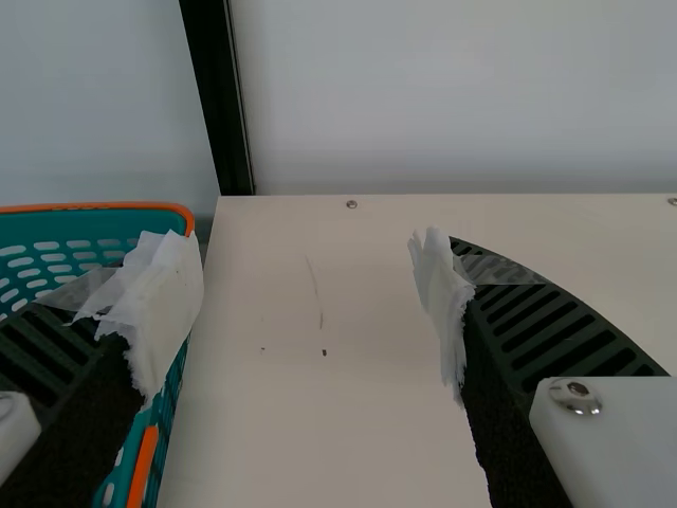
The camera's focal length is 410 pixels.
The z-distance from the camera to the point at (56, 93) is 19.1 in.
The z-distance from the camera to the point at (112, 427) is 3.5 in.
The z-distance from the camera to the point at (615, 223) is 20.9 in.
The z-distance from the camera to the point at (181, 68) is 18.6 in.
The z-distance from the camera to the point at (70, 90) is 19.0 in.
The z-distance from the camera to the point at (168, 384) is 13.3 in.
